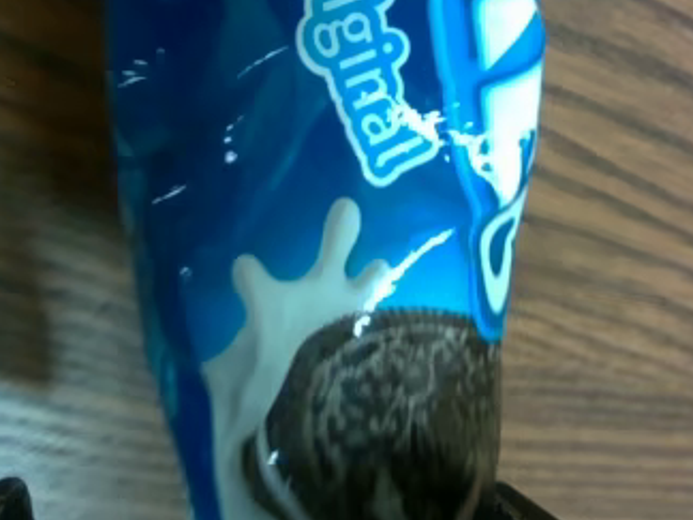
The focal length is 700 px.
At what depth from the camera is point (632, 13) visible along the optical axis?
0.119 m

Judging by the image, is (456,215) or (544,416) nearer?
(456,215)

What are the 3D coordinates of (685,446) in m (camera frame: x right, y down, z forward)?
(0.074, 0.041, 0.164)

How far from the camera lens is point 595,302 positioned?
14.0 centimetres

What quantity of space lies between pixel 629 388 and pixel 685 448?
0.026 metres

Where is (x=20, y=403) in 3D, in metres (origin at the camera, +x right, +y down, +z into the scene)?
(-0.052, 0.023, 0.105)

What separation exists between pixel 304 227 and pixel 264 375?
0.017 m

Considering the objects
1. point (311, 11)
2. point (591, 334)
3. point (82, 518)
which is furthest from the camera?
point (591, 334)

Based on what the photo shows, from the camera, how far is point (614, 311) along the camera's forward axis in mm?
142

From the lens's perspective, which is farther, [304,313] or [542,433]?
[542,433]

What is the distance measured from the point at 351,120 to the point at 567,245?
0.072 meters

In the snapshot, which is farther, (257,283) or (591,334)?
(591,334)

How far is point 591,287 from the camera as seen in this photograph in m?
0.138

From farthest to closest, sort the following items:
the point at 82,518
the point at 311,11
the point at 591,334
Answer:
the point at 591,334 → the point at 82,518 → the point at 311,11

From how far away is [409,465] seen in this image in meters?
0.079

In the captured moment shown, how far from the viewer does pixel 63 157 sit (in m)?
0.095

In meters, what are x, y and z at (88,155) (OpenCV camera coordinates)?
(-0.037, -0.015, 0.096)

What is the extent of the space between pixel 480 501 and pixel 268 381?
3.1 centimetres

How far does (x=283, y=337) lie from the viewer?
0.246 feet

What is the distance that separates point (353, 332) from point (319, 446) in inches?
0.52

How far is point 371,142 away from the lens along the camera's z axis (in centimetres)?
7.4

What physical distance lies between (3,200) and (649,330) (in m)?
0.123

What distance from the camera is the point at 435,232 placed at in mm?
77
